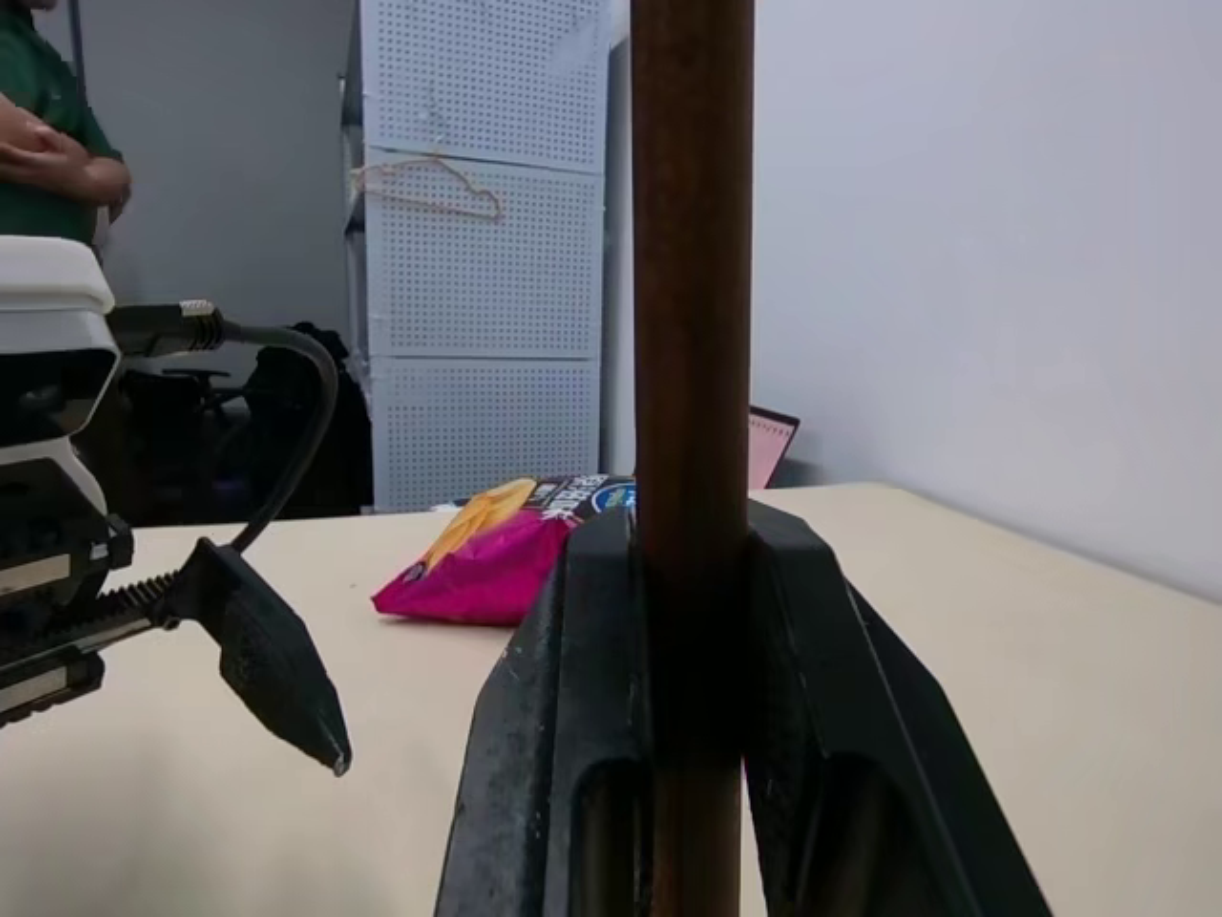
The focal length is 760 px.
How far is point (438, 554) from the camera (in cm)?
48.1
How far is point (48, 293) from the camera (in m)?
0.152
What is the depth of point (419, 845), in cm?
27.7
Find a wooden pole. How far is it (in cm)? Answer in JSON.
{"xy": [694, 46], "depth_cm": 6.7}
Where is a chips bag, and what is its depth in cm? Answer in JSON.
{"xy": [482, 574], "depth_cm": 46.6}
